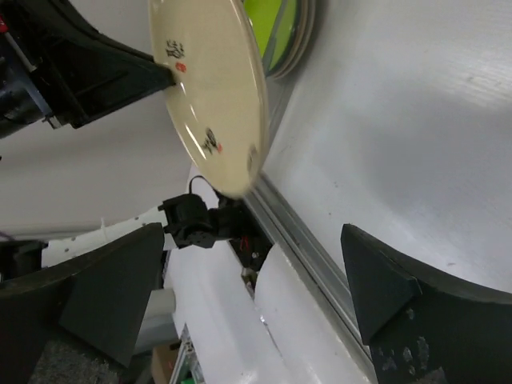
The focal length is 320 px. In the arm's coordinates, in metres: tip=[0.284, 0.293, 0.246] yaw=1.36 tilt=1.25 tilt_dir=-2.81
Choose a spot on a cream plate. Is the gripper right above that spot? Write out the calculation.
Cream plate: at (202, 38)
Going straight down, the gripper lands at: (477, 222)
Offset right in the picture ~ -0.054 m
Offset up in the picture ~ 0.120 m
Picture right, in the arm's axes = (cos(yaw), sin(yaw)) = (cos(1.36), sin(1.36)) = (0.209, 0.978)
Picture up, in the arm's axes = (-sin(yaw), cos(yaw)) = (-0.978, 0.209)
Move = offset right * picture right + offset up * picture up = -0.054 * (0.209, 0.978) + 0.120 * (-0.978, 0.209) = (-0.129, -0.028) m
Target = tip + move = (0.284, 0.293) + (-0.129, -0.028) = (0.155, 0.265) m
Distance to move = sqrt((-0.129)**2 + (-0.028)**2) = 0.132 m
Lined up (within 0.02 m)? 0.132 >= 0.02, so no
